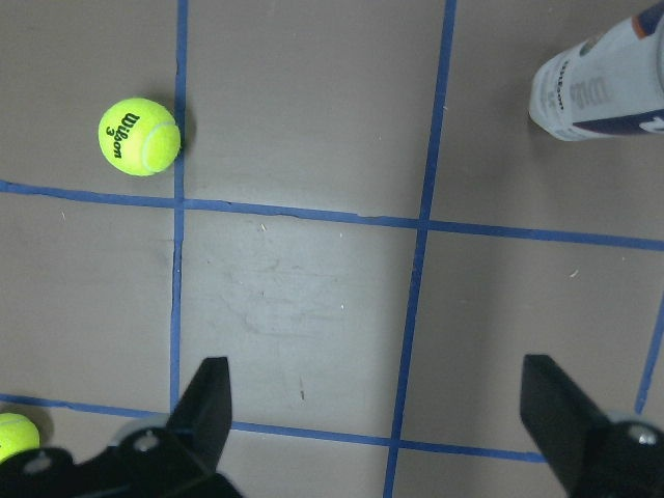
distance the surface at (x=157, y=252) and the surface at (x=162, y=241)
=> About 13 mm
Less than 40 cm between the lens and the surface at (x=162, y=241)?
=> No
